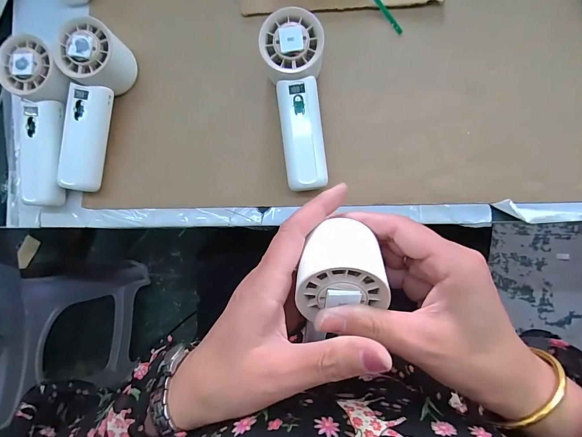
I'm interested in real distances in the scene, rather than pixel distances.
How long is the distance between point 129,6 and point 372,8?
0.26 m

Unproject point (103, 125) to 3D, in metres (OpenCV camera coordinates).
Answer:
(-0.187, -0.092, 0.335)

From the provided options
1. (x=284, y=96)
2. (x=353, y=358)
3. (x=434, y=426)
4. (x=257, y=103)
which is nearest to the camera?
(x=353, y=358)

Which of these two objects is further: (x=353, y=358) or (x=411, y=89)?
(x=411, y=89)

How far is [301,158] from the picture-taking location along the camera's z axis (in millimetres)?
310

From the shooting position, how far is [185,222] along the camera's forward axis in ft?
1.14

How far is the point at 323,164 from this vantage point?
12.38 inches

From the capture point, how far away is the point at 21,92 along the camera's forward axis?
0.32 meters

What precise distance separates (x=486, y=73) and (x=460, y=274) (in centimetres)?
24.1

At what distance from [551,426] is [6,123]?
0.54 meters

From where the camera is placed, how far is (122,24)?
37.2 centimetres

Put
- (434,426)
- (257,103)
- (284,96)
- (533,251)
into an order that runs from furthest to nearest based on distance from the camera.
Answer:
1. (533,251)
2. (257,103)
3. (284,96)
4. (434,426)

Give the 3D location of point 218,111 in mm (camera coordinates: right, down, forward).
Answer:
(-76, -112, 353)

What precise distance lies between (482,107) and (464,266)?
208mm

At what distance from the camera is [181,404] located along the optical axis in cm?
20.6

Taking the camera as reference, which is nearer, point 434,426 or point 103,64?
point 434,426

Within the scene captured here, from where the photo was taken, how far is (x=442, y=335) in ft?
0.64

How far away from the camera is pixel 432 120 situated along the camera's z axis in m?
0.33

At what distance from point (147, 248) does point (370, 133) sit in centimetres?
94.6

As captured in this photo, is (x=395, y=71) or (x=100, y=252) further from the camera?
(x=100, y=252)

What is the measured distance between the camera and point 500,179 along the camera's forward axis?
32.1 cm

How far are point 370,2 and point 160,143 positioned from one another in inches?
10.09

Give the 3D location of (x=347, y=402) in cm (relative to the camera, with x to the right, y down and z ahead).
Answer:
(3.5, 11.5, 21.2)
